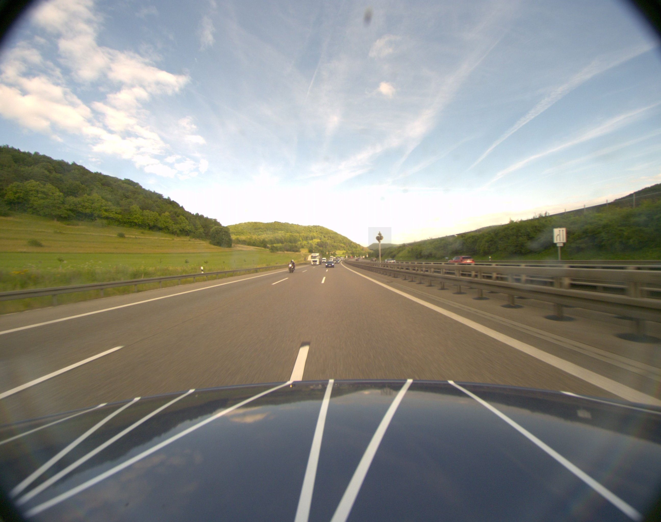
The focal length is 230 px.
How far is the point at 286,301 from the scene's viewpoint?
31.5ft

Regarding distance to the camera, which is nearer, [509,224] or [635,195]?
[635,195]

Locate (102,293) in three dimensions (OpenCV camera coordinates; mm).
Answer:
(-11569, 1515, 11722)

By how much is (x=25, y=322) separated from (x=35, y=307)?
3204 millimetres

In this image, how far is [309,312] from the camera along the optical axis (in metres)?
7.56

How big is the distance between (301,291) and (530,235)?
35.7m

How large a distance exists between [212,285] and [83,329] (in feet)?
37.9

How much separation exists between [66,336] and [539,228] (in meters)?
43.7

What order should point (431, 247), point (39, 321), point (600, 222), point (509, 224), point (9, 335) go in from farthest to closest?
point (431, 247)
point (509, 224)
point (600, 222)
point (39, 321)
point (9, 335)

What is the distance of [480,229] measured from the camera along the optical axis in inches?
2208

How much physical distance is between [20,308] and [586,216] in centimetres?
4831

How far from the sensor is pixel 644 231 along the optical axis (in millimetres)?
20449

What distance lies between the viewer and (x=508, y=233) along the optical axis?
3620 cm

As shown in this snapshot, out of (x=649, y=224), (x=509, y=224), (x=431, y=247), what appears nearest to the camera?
(x=649, y=224)

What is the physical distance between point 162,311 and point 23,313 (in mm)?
5601

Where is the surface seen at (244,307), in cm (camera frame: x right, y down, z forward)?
(-326, 164, 871)

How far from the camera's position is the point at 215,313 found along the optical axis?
7.72 metres

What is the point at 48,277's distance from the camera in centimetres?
1432

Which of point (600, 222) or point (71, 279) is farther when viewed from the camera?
point (600, 222)

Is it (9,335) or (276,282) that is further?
(276,282)

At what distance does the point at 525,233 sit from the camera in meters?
32.9

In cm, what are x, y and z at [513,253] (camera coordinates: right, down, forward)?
(2694, -144, 3449)

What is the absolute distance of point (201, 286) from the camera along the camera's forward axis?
55.1 feet
